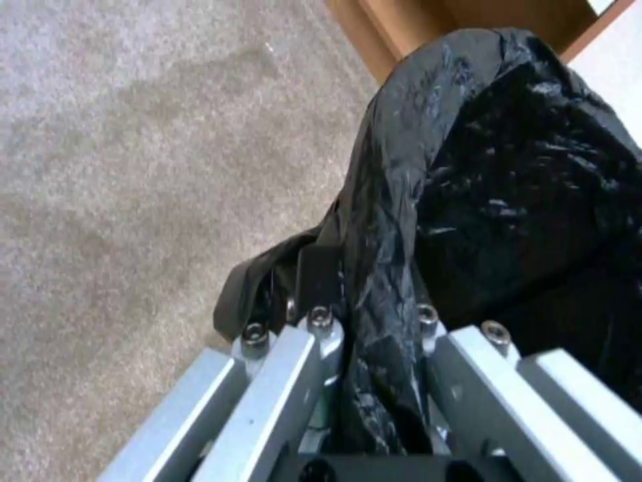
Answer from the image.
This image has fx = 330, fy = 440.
Give me the range from the camera to the spot at <155, 109>.
37.1 cm
I'm wondering how far the spot at <369, 49> is from the spot at <155, 109>.
39.8 cm
How far from the camera would you say the spot at <138, 76> is?
37.2 cm
